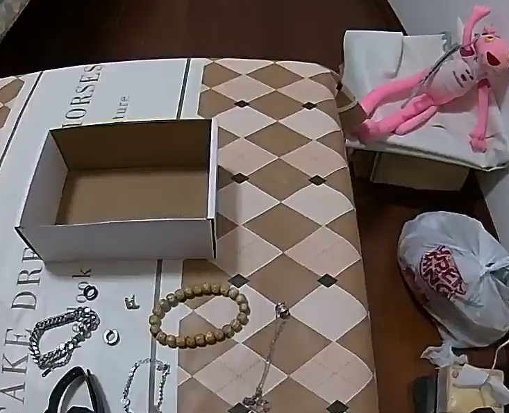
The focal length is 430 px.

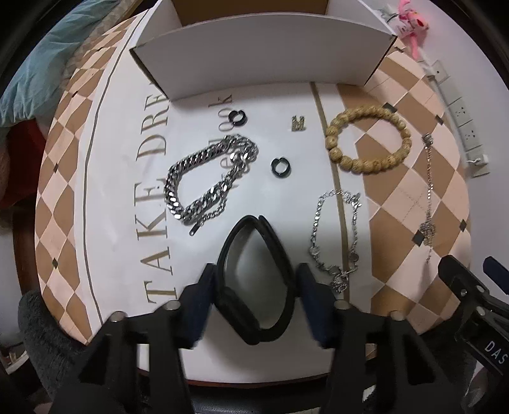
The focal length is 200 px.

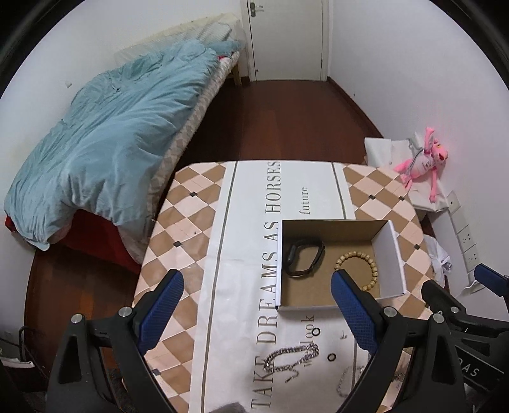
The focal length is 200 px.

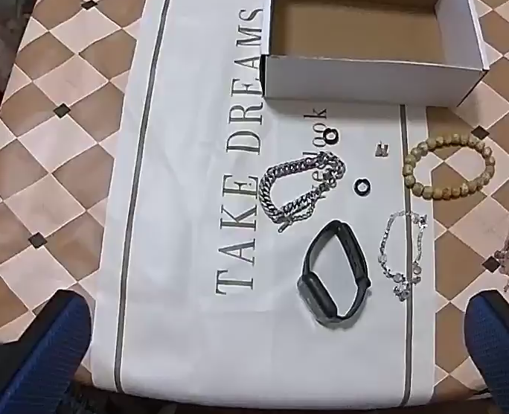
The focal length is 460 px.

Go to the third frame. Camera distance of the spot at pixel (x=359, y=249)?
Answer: 30.4 centimeters
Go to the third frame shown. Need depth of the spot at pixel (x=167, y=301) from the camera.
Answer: 8.7 centimeters
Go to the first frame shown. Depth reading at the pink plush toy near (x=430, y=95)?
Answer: 91.0 centimeters
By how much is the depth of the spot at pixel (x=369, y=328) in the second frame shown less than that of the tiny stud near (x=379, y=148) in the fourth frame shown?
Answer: 31.4 centimeters
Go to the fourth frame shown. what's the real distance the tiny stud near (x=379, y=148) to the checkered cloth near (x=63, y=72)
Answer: 30.2 centimeters
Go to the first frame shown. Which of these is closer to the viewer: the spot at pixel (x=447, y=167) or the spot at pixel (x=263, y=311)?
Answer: The spot at pixel (x=263, y=311)
